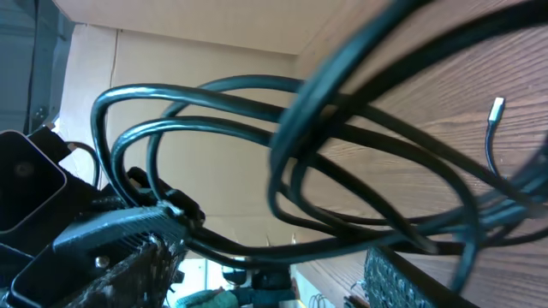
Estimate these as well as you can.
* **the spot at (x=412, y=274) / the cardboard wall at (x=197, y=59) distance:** 106 cm.
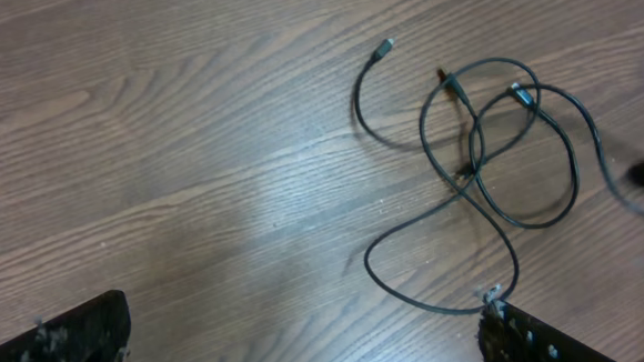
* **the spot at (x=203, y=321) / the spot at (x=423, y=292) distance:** 22 cm.
